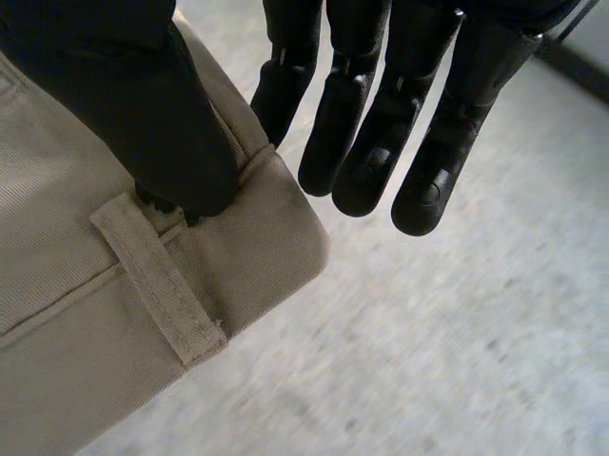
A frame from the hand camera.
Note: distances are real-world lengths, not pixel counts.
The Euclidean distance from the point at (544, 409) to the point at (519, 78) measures 0.882 m.
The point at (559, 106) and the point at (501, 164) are 0.374 m apart.
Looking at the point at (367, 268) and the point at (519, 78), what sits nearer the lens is the point at (367, 268).
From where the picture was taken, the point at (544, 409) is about 0.542 m away.
